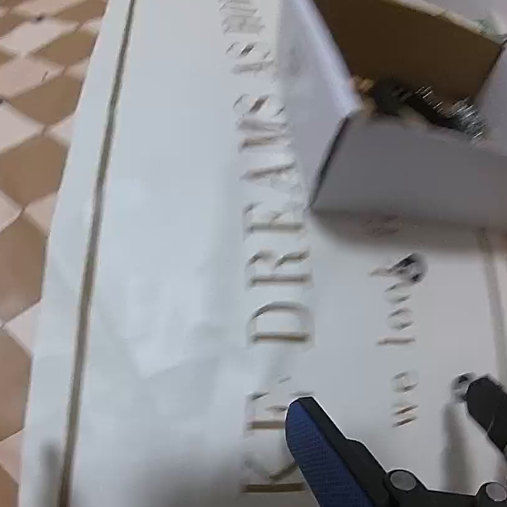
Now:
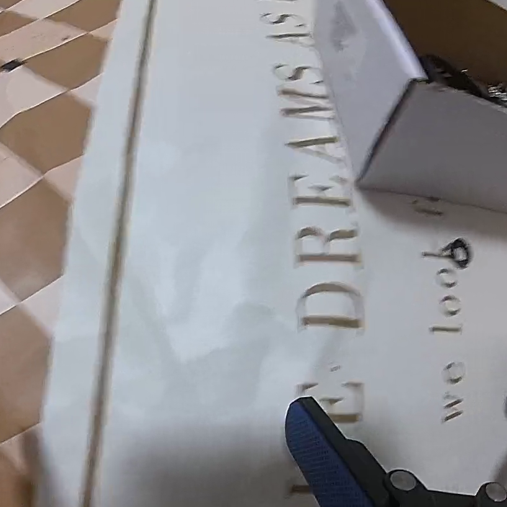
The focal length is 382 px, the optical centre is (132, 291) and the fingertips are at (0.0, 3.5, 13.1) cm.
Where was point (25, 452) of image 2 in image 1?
[9, 456]
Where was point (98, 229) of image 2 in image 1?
[71, 259]
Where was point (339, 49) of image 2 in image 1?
[295, 81]
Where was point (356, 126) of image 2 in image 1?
[307, 156]
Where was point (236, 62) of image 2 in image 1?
[200, 97]
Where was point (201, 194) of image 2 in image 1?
[163, 225]
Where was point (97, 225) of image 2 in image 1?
[71, 256]
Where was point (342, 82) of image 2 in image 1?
[298, 113]
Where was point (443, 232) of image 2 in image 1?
[396, 249]
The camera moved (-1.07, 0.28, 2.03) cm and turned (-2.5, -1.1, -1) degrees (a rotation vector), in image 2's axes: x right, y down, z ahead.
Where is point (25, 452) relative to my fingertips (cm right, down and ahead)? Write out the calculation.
Same point in image 1: (9, 456)
Lens distortion: too large to triangulate
Depth by eye ≈ 13.7 cm
Right of the camera ≈ -4.2 cm
Down from the camera ≈ 6.4 cm
From the fingertips = (right, down, depth) - fingertips = (-4.2, 6.4, 13.7) - (0.0, 3.5, 13.1) = (-4.2, 2.9, 0.6) cm
If I closed now, would that point be between the fingertips? no
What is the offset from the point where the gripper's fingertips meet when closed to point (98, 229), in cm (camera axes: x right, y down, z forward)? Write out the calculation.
Same point in image 1: (71, 259)
Lens distortion: small
Without the rotation = (71, 259) rotated by (2.5, 1.1, 1) degrees = (79, 241)
Disparity in x = 79 - 98 = -19 px
Pixels from centre = 79 - 132 = -53 px
Depth = (focal length * move right - pixels from centre * move ahead) / disparity = (382 * (-1.07) - (-53) * 2.03) / (-19) = (-408.74 - (-107.59)) / (-19) = -301.15 / (-19) = 15.8 cm
Right of the camera = (x - centre x) * depth / focal length = (98 - 132) * 15.8 / 382 = -1.4 cm
Down from the camera = (y - centre y) * depth / focal length = (229 - 291) * 15.8 / 382 = -2.6 cm
From the fingertips = (right, down, depth) - fingertips = (-1.4, -2.6, 15.8) - (0.0, 3.5, 13.1) = (-1.4, -6.1, 2.7) cm
If I closed now, would that point be between the fingertips? no
